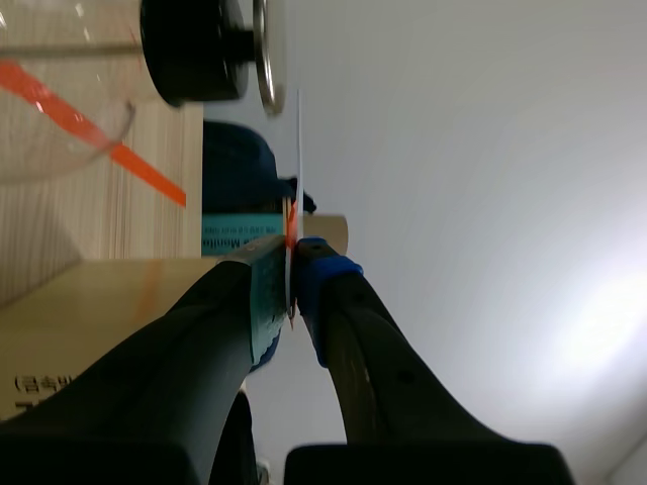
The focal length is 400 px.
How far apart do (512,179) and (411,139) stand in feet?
1.043

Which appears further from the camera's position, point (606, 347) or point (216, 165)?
point (606, 347)

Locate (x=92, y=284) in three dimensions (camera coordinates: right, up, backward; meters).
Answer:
(-0.142, -0.027, -0.234)

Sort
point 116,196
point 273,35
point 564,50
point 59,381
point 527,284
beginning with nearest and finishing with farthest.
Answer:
point 273,35
point 59,381
point 116,196
point 564,50
point 527,284

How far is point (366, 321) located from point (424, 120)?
100.7 centimetres

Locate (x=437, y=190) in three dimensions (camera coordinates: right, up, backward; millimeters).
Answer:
(304, 141, -1122)

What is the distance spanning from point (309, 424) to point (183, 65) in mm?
1963

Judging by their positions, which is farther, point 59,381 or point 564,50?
point 564,50

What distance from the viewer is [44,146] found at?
25.0 cm

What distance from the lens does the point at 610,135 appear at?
103.9 cm

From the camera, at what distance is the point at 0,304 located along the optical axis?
206mm

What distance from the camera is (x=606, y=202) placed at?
45.43 inches

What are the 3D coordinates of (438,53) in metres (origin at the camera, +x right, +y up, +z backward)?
(0.254, 0.438, -0.920)

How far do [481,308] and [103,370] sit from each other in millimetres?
1479

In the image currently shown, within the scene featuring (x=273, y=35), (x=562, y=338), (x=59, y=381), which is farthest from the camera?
(x=562, y=338)

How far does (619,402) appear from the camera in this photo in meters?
1.794

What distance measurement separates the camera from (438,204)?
3.772 ft

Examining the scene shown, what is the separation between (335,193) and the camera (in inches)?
44.16

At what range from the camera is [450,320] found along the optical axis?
4.738ft

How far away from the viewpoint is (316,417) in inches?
71.65

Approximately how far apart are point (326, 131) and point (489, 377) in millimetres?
1275

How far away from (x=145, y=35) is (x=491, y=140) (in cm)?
105.7

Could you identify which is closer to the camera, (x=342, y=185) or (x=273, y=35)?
(x=273, y=35)
